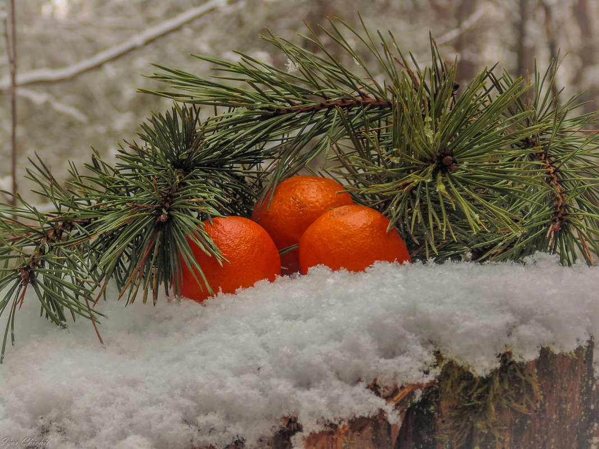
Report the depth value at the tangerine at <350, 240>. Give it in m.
About 0.364 m from the camera.
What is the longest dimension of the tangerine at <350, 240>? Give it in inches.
close to 2.3 in
